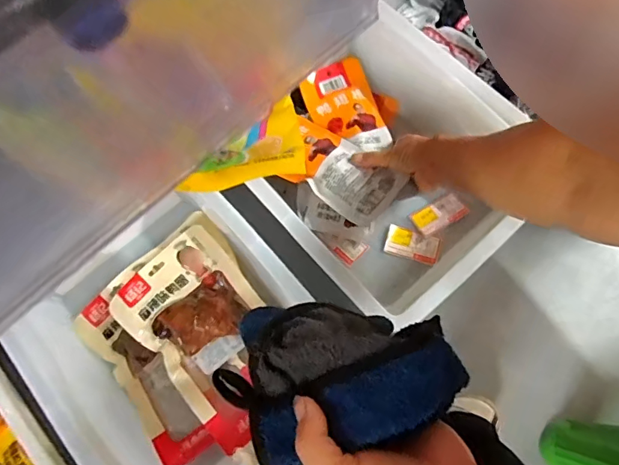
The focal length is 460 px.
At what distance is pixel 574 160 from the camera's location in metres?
0.31

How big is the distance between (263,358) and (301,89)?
44.9 centimetres

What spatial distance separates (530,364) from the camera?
2.300 feet

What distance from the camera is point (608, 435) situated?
21.86 inches

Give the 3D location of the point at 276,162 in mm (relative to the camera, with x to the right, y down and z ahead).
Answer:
(-23, -49, 325)

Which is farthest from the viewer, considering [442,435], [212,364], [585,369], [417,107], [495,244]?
[585,369]

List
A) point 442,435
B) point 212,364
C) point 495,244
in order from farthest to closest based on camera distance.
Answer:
point 212,364, point 495,244, point 442,435

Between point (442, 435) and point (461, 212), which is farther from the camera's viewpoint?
point (461, 212)

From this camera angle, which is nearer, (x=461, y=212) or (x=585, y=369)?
(x=461, y=212)

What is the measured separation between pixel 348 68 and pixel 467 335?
443mm

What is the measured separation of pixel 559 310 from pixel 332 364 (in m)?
0.57

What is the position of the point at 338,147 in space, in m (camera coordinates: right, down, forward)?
(0.037, -0.110, 0.595)

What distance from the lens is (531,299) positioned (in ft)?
2.31

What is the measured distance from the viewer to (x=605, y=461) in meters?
0.53

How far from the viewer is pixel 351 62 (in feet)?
2.10

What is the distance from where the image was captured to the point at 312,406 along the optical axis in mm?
254

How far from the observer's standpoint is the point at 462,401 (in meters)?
0.60

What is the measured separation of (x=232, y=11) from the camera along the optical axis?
0.63 meters

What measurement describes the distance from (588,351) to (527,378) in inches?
3.89

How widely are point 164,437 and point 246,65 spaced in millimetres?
513

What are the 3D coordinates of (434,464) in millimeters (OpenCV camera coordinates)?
(66, 121, 240)

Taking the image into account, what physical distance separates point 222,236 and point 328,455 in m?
0.39

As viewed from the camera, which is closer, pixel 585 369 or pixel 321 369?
pixel 321 369
